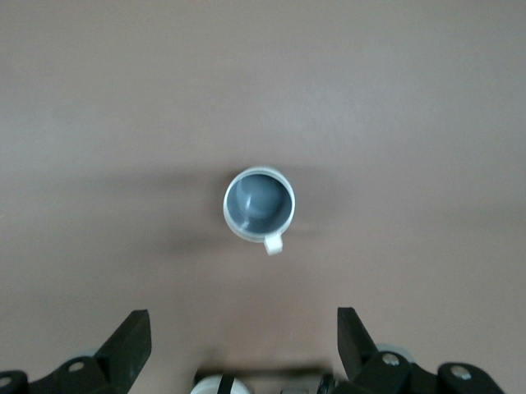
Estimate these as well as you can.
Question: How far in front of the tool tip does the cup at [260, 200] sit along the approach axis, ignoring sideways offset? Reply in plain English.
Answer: For the fingertips to be even with the cup at [260, 200], the arm must advance 0.290 m.

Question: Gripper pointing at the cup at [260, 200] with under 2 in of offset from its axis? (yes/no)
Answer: yes

